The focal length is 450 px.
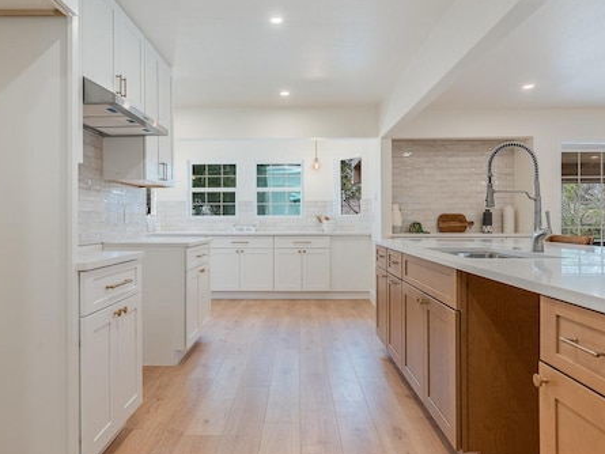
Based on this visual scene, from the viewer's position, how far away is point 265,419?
2.32 metres

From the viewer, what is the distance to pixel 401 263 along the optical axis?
112 inches

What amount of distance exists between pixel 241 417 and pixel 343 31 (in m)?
2.83

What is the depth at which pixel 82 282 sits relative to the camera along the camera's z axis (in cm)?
165

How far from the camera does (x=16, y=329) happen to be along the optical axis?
1584 millimetres

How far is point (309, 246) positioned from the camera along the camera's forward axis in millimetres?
6171

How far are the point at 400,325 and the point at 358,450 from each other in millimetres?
1001

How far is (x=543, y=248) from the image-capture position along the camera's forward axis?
2.24 m

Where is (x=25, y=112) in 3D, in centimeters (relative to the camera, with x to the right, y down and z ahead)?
(-101, -42, 162)

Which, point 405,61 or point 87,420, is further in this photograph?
point 405,61

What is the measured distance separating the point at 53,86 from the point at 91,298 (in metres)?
0.80

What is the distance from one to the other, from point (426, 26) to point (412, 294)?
208 cm

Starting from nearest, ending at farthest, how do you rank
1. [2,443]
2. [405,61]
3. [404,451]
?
[2,443]
[404,451]
[405,61]

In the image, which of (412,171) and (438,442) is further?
(412,171)

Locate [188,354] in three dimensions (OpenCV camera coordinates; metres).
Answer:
(-0.93, 1.03, 3.56)

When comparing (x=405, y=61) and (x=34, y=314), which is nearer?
(x=34, y=314)

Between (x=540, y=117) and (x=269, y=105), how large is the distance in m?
3.27

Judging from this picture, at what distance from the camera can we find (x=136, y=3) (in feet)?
8.80

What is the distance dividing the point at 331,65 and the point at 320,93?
0.86 meters

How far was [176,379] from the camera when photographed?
2942mm

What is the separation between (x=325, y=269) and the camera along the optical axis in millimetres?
6160

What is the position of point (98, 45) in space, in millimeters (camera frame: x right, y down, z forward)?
(-1098, -973, 2406)

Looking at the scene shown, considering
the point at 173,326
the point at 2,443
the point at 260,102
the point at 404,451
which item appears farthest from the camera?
the point at 260,102
